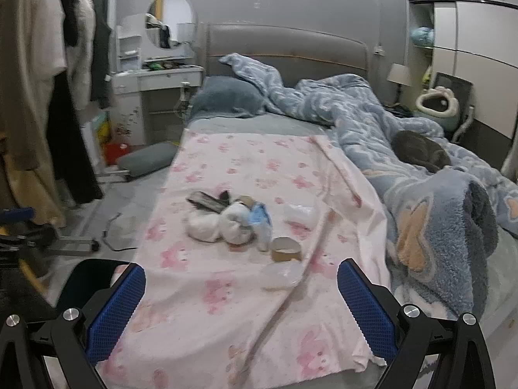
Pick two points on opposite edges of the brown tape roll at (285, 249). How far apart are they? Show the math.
True size ≈ 4.7 cm
Edges: (270, 250), (301, 247)
Size in pixels = √((301 − 270)² + (250 − 247)²) = 31 px
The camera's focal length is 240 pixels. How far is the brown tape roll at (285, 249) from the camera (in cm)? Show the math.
Depth = focal length × true size ÷ size in pixels = 240 × 4.7 ÷ 31 = 36.4 cm
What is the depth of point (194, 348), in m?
0.22
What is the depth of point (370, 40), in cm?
175.9
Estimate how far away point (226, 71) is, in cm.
164.3
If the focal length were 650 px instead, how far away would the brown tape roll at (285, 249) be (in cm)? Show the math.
Depth = focal length × true size ÷ size in pixels = 650 × 4.7 ÷ 31 = 98.5 cm
